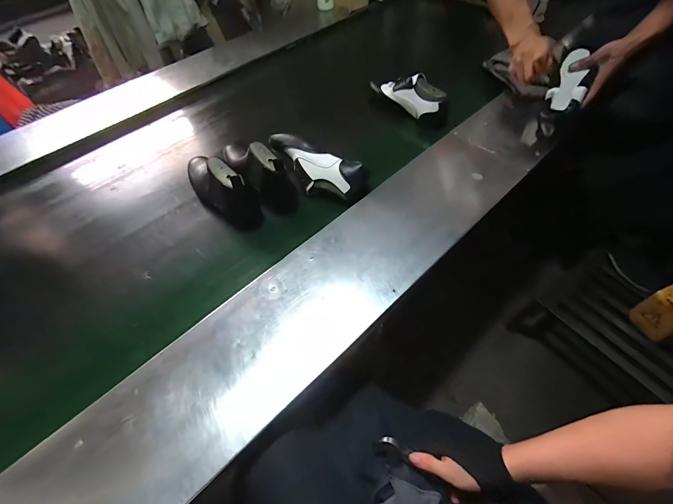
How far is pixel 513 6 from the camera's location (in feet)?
2.23

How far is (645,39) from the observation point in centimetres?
67.8

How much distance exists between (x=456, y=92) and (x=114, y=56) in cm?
165.4

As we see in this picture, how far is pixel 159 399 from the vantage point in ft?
1.62

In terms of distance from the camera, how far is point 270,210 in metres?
0.74

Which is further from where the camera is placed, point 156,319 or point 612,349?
point 612,349

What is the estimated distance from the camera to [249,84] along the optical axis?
136.5 centimetres

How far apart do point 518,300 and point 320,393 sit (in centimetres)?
95.2

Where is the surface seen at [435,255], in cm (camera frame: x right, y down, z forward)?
(19.3, 0.7, 61.1)

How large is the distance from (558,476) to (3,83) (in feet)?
8.29

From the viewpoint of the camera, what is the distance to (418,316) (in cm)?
127.4

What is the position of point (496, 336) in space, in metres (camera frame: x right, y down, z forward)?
(0.632, 0.334, 1.236)

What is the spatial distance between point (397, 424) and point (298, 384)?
0.703 ft

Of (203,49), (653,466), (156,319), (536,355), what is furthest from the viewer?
(203,49)

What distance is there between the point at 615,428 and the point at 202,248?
0.71 metres

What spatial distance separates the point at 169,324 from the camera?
1.994 feet

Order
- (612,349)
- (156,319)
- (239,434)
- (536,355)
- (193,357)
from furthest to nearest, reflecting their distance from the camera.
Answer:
(536,355)
(612,349)
(156,319)
(193,357)
(239,434)

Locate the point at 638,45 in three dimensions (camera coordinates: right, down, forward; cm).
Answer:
(66.5, -45.4, 69.3)

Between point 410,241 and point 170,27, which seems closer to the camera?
point 410,241

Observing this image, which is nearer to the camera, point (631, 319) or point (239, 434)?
point (239, 434)

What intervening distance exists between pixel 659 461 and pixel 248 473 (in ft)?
1.76

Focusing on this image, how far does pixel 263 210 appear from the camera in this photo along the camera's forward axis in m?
0.75

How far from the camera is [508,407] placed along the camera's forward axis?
1.19 meters
